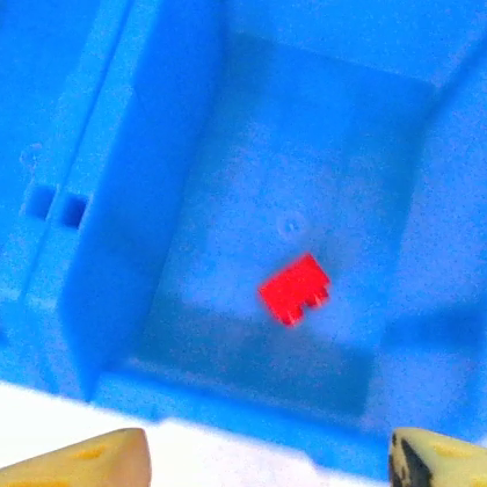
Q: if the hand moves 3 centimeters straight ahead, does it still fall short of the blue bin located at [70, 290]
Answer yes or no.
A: yes
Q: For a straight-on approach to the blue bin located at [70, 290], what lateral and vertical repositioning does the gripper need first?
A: left: 6.2 centimeters, up: 0.6 centimeters
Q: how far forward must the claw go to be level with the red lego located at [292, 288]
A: around 13.2 centimeters
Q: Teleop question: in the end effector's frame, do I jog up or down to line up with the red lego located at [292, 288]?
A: down
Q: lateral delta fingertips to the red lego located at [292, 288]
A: right: 1.3 centimeters
